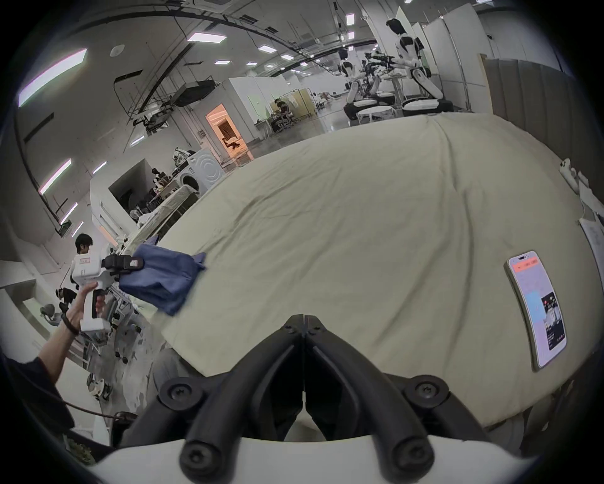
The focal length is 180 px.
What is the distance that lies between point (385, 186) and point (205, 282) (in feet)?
1.44

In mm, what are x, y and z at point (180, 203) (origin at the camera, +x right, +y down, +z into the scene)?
(-1407, -445, 1747)

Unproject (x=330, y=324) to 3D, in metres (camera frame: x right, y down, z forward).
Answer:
(0.033, 0.096, 0.194)

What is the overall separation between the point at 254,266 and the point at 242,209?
290 mm

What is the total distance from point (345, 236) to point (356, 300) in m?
0.12

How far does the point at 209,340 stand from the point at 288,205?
0.34 meters

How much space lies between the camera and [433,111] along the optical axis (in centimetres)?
139.5

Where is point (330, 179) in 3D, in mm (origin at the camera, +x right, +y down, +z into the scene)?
(76, -166, 452)

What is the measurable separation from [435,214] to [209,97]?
28.898ft

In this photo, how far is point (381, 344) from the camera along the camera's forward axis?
0.15 meters

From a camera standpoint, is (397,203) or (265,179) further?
(265,179)

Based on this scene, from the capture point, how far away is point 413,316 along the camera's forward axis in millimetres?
158

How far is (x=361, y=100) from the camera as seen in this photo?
2827 mm

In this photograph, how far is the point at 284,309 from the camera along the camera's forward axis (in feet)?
0.77

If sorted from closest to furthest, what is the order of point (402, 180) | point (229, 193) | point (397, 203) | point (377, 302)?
1. point (377, 302)
2. point (397, 203)
3. point (402, 180)
4. point (229, 193)

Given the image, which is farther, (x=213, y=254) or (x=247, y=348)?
(x=213, y=254)

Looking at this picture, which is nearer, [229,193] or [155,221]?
[229,193]

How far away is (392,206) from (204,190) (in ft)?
9.69

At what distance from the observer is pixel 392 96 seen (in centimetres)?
314.4

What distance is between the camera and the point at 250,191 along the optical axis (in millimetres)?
649

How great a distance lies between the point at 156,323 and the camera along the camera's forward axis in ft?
1.09

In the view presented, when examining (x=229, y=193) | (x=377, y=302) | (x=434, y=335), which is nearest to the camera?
(x=434, y=335)

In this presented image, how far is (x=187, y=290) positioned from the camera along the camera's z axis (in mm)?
359
